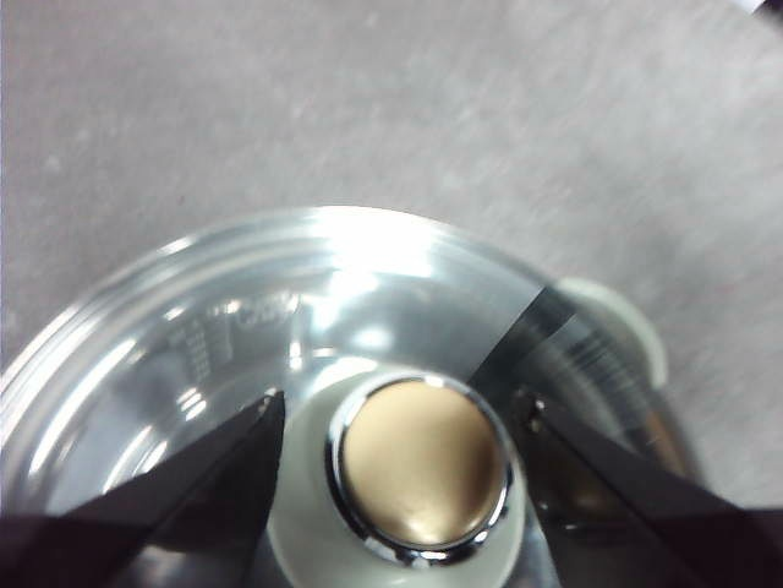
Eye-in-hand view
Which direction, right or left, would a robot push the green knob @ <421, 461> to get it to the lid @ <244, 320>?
Left

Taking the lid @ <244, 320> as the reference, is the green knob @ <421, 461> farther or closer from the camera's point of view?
Closer

